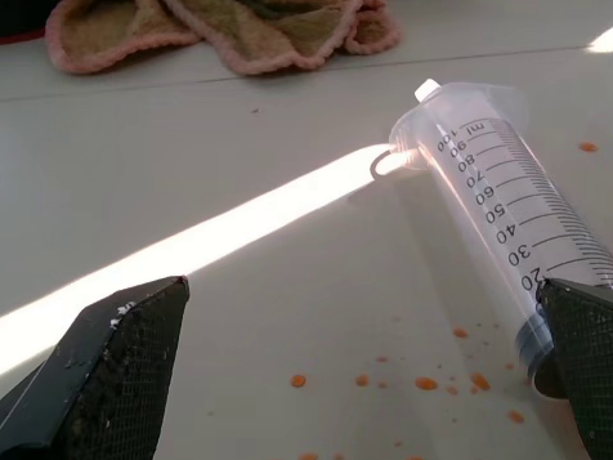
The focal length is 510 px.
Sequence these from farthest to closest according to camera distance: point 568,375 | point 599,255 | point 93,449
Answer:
1. point 599,255
2. point 568,375
3. point 93,449

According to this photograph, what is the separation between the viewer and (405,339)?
0.534ft

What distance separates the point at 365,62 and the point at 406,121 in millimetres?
123

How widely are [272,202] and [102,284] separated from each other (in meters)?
0.08

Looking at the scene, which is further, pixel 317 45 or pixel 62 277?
pixel 317 45

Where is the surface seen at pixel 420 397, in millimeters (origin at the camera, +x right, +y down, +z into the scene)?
(33, 49, 146)

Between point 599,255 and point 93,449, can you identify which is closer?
point 93,449

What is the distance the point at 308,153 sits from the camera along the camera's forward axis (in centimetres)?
25.5

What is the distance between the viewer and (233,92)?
0.32 m

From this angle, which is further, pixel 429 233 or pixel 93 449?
pixel 429 233

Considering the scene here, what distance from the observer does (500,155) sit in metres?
0.18

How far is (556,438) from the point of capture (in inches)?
5.21

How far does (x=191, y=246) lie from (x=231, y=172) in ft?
0.18

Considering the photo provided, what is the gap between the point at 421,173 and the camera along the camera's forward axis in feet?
0.77

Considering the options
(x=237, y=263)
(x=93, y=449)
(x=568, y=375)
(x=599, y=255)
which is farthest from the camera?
(x=237, y=263)

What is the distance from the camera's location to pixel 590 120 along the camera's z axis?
26.2 centimetres

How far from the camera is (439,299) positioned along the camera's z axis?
17.5cm

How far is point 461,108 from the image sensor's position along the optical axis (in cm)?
20.5

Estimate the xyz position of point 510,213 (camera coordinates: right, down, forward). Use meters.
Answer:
(0.065, -0.005, 0.162)

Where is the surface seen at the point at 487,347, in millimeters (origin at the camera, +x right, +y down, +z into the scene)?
(57, 37, 158)

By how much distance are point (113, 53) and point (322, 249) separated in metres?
0.24

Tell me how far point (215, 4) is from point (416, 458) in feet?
1.17
